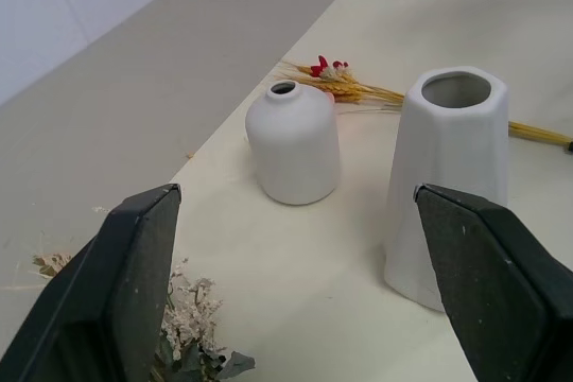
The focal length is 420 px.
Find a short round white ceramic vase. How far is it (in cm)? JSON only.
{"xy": [291, 125], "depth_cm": 30.0}
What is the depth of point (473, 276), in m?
0.08
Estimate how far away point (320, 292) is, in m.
0.29
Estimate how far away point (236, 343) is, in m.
0.27
